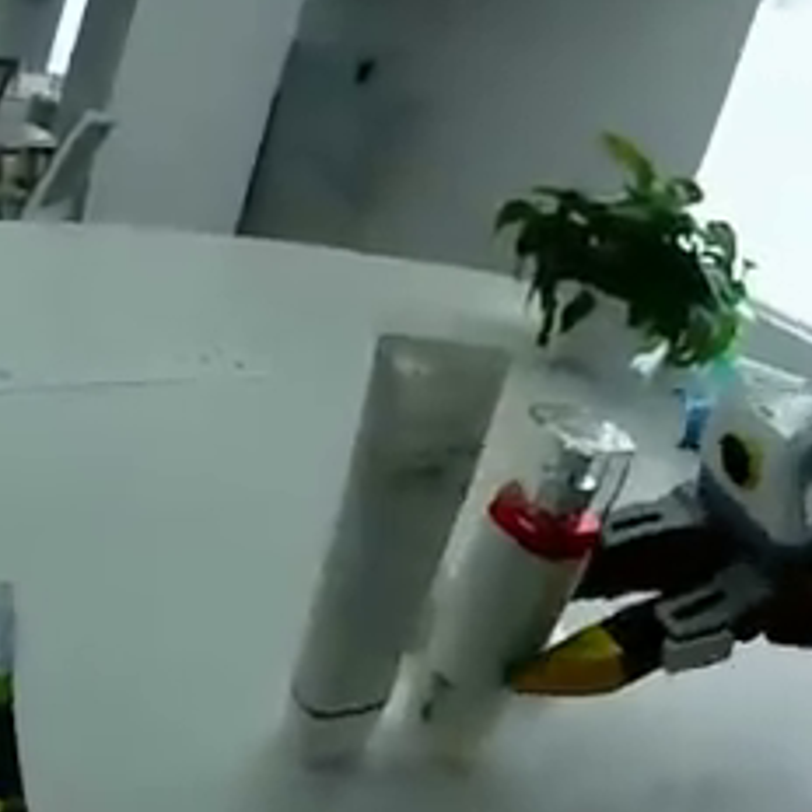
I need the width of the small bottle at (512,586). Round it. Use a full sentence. The estimated width of the small bottle at (512,586) is 0.04 m.
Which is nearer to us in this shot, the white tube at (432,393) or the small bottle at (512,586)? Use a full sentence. Of the white tube at (432,393) and the small bottle at (512,586), the camera is closer to the white tube.
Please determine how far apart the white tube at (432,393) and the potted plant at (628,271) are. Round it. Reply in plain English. Straight-line distance, the white tube at (432,393) to the potted plant at (628,271): 0.86 m.
